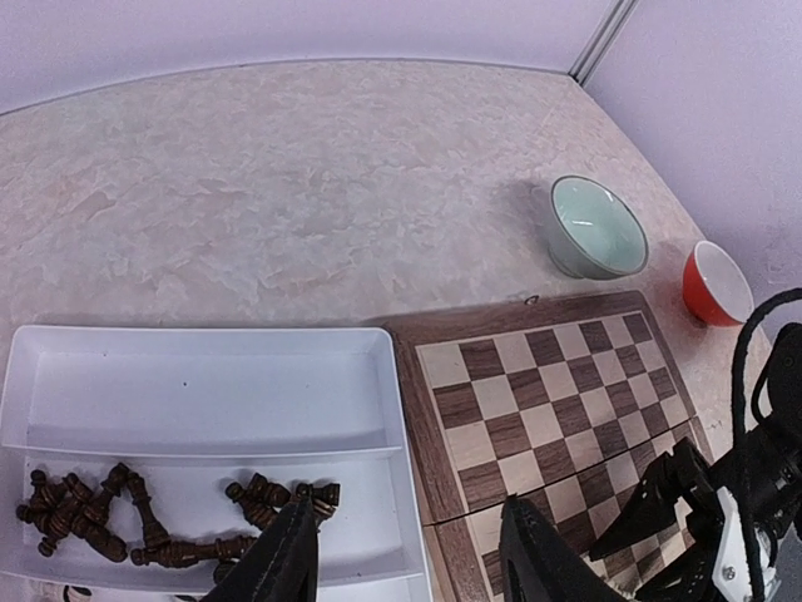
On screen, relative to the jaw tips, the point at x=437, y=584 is lower.
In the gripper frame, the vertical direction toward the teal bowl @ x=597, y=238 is down.
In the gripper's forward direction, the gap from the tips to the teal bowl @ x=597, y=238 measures 35.5 centimeters.
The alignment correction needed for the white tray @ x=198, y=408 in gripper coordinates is 13.6 centimeters to the left and 9.4 centimeters down.
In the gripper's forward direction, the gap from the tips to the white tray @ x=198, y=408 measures 14.8 centimeters.
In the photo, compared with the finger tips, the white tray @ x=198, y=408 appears higher.
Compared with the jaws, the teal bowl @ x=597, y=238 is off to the right.
